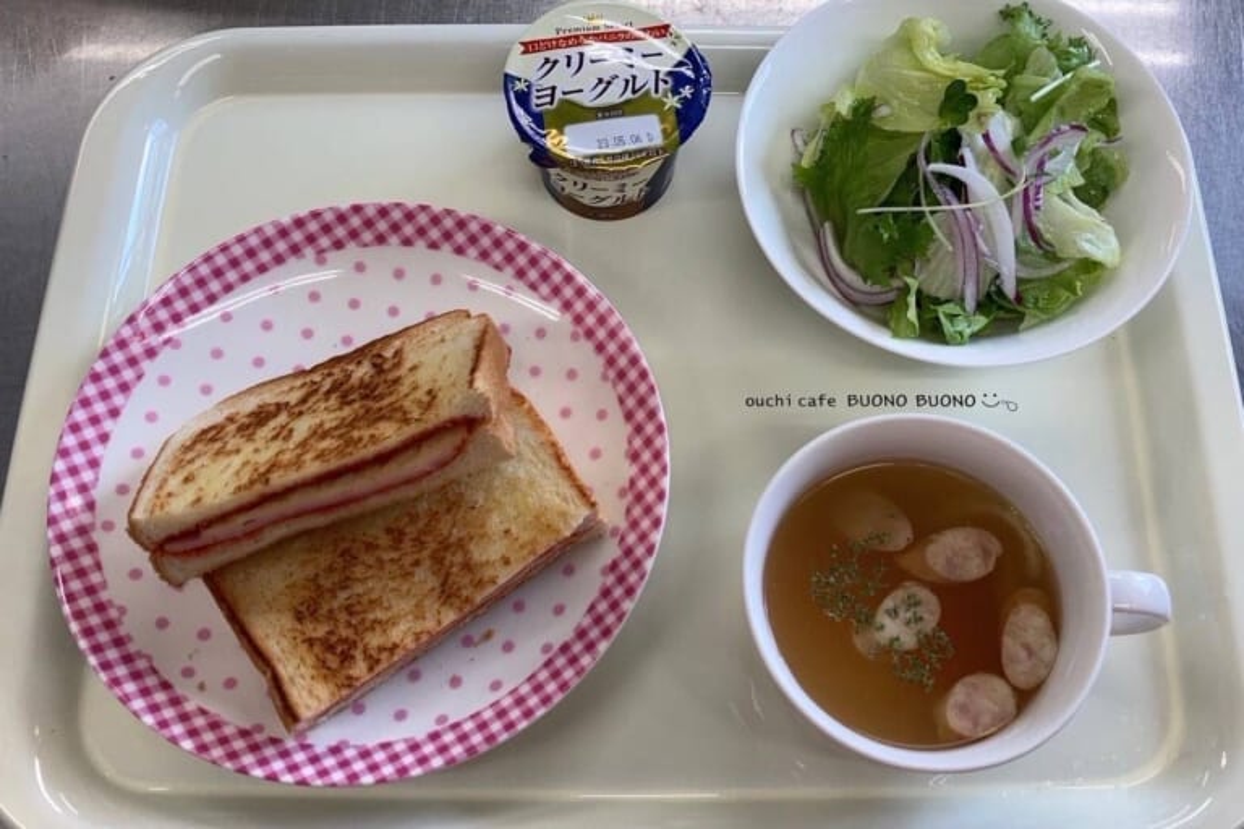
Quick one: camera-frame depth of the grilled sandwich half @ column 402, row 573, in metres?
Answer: 0.536 m
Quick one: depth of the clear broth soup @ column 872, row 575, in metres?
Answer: 0.526 m
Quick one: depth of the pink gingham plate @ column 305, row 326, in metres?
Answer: 0.573 m
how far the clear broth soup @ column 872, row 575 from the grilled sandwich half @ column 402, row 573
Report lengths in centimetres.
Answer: 15.1 cm
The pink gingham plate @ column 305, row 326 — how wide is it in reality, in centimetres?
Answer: 20.9 cm
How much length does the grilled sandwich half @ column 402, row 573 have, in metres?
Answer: 0.120 m
